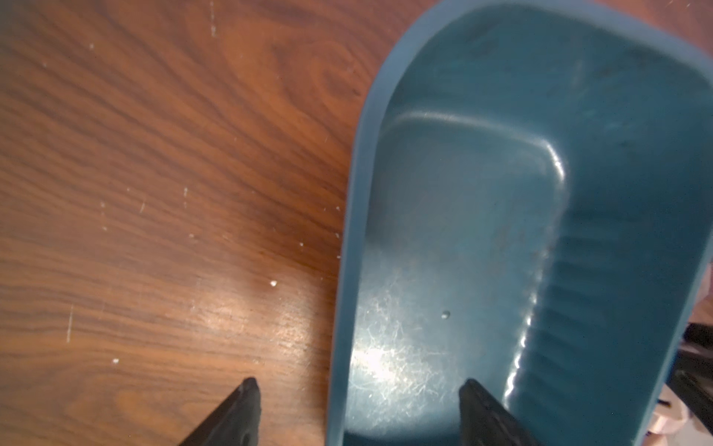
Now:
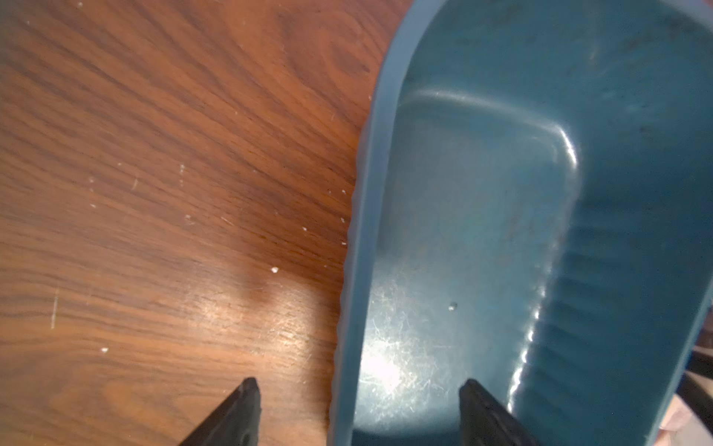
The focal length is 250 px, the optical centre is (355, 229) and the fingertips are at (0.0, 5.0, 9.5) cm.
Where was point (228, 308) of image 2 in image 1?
[230, 320]
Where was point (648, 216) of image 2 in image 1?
[631, 228]
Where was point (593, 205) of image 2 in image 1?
[580, 215]
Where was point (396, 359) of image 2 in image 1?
[391, 366]
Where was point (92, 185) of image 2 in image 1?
[103, 209]
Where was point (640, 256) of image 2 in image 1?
[625, 266]
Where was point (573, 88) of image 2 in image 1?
[555, 107]
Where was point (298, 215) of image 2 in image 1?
[295, 231]
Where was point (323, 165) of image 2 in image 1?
[318, 184]
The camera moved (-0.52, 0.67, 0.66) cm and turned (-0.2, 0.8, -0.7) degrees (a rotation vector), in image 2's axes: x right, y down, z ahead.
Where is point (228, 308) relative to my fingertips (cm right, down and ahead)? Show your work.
Same point in image 1: (230, 320)
Lens distortion: small, but non-square pixels can throw off triangulation
Depth by eye ≈ 12.2 cm
Right of the camera ≈ -6.2 cm
Down from the camera ≈ 3.6 cm
From the fingertips = (right, down, depth) - fingertips = (-6.2, 3.6, 12.2) - (0.0, 5.0, 9.5) = (-6.2, -1.4, 2.7) cm
Between the fingers? no
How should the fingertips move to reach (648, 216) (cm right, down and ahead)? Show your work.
Same point in image 1: (631, 228)
Lens distortion: small
Without the rotation = (631, 228) rotated by (0.2, -0.8, 0.7) degrees = (623, 230)
Shift in x = 623 - 648 = -25 px
Pixels from centre = 623 - 355 = 268 px
Depth = (focal length · move right - pixels from centre · move ahead) / shift = (250 · (-0.52) - 268 · 0.66) / (-25) = (-130 - 176.88) / (-25) = -306.88 / (-25) = 12.3 cm
Right of the camera = (x - centre x) · depth / focal length = (648 - 355) · 12.3 / 250 = 14.4 cm
Down from the camera = (y - centre y) · depth / focal length = (216 - 229) · 12.3 / 250 = -0.6 cm
From the fingertips = (right, down, depth) - fingertips = (14.4, -0.6, 12.3) - (0.0, 5.0, 9.5) = (14.4, -5.6, 2.8) cm
Between the fingers? no
